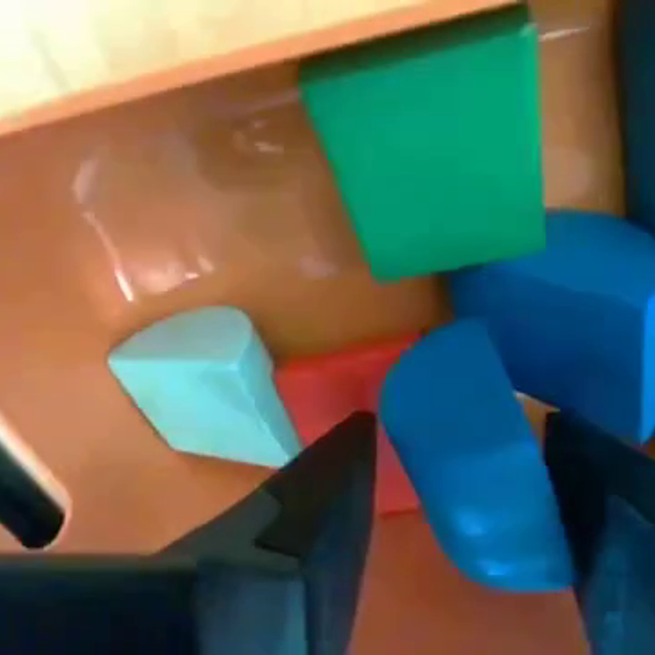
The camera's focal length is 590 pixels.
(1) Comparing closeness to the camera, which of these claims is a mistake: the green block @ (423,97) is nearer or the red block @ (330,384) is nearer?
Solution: The red block is nearer
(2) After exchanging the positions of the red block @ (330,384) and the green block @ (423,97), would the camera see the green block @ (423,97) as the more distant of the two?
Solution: Yes
